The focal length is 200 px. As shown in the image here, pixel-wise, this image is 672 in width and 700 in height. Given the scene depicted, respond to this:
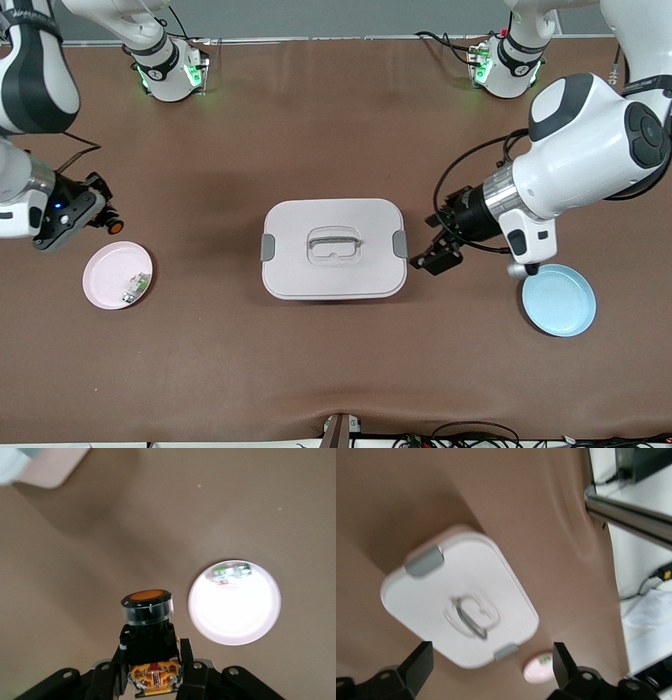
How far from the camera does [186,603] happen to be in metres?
0.452

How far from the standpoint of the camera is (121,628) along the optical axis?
1.567ft

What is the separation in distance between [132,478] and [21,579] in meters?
0.357

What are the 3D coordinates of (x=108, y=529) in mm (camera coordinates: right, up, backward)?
(-134, 101, -446)

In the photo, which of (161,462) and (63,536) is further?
(63,536)

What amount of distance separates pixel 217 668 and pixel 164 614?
0.404 metres

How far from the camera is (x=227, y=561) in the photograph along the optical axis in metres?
0.412

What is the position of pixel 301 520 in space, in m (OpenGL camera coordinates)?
(0.265, 0.108, -0.402)

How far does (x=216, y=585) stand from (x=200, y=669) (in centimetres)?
33.5

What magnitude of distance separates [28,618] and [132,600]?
0.497 m

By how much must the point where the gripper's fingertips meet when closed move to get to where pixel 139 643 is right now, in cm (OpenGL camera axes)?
(-0.8, 1.5, 3.3)

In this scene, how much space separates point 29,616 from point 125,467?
1.382 feet

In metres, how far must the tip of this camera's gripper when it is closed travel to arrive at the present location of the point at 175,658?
0.033

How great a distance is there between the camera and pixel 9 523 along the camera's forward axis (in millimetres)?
468

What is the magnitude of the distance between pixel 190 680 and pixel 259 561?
14.84 inches

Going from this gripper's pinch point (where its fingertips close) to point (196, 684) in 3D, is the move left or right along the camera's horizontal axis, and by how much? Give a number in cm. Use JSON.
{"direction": "right", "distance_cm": 2.3}

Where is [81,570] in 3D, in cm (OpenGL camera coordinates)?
(-20.3, 1.0, -46.7)

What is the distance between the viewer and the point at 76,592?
18.73 inches

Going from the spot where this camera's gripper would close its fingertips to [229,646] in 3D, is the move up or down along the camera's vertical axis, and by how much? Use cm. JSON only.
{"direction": "down", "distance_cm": 10.1}

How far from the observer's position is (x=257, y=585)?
1.399 ft

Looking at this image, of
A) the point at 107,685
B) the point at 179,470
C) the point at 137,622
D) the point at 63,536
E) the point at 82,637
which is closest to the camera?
the point at 107,685

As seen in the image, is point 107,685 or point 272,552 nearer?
point 107,685

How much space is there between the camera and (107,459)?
1.391 feet

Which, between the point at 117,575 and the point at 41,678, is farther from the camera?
the point at 41,678

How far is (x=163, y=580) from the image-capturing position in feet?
1.478

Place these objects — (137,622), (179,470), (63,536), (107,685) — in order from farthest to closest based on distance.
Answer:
(63,536) > (179,470) > (137,622) > (107,685)

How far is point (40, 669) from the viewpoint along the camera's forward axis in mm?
518
